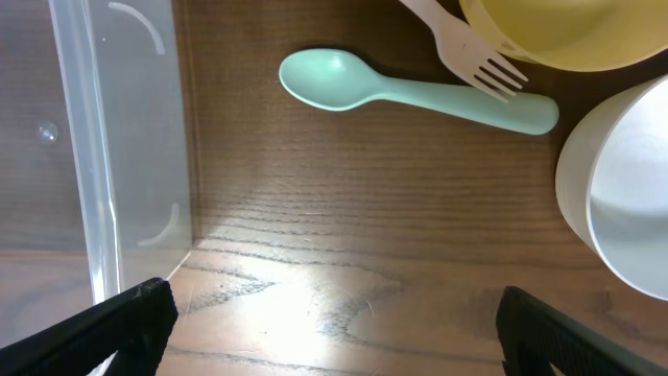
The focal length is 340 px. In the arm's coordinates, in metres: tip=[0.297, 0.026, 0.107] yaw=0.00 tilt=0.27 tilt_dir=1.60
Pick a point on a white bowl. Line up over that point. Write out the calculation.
White bowl: at (613, 158)
Going straight down, the gripper lands at: (333, 211)
Offset right in the picture ≈ 0.166 m
Offset up in the picture ≈ 0.035 m
Picture right, in the arm's axes = (cos(yaw), sin(yaw)) = (cos(0.00), sin(0.00)) = (1.000, 0.000)
Picture up, in the arm's axes = (-sin(yaw), cos(yaw)) = (0.000, 1.000)
Move = offset right × picture right + offset up × picture up = 0.166 × (1.000, 0.000) + 0.035 × (0.000, 1.000) = (0.166, 0.035) m
New position = tip + move = (0.297, 0.026) + (0.166, 0.035) = (0.463, 0.061) m
Length of the move = √(0.166² + 0.035²) = 0.170 m
Already lined up (within 0.02 m)? 0.170 ≥ 0.02, so no
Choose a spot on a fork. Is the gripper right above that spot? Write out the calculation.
Fork: at (467, 55)
Going straight down, the gripper lands at: (333, 211)
Offset right in the picture ≈ 0.074 m
Offset up in the picture ≈ 0.092 m
Picture right, in the arm's axes = (cos(yaw), sin(yaw)) = (cos(0.00), sin(0.00)) = (1.000, 0.000)
Picture up, in the arm's axes = (-sin(yaw), cos(yaw)) = (0.000, 1.000)
Move = offset right × picture right + offset up × picture up = 0.074 × (1.000, 0.000) + 0.092 × (0.000, 1.000) = (0.074, 0.092) m
New position = tip + move = (0.297, 0.026) + (0.074, 0.092) = (0.371, 0.118) m
Length of the move = √(0.074² + 0.092²) = 0.118 m
Lined up (within 0.02 m)? 0.118 ≥ 0.02, so no
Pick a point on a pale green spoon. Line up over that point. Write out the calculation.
Pale green spoon: at (328, 77)
Going straight down, the gripper lands at: (333, 211)
Offset right in the picture ≈ -0.004 m
Offset up in the picture ≈ 0.079 m
Picture right, in the arm's axes = (cos(yaw), sin(yaw)) = (cos(0.00), sin(0.00)) = (1.000, 0.000)
Picture up, in the arm's axes = (-sin(yaw), cos(yaw)) = (0.000, 1.000)
Move = offset right × picture right + offset up × picture up = -0.004 × (1.000, 0.000) + 0.079 × (0.000, 1.000) = (-0.004, 0.079) m
New position = tip + move = (0.297, 0.026) + (-0.004, 0.079) = (0.293, 0.105) m
Length of the move = √((-0.004)² + 0.079²) = 0.079 m
Already lined up (within 0.02 m)? 0.079 ≥ 0.02, so no
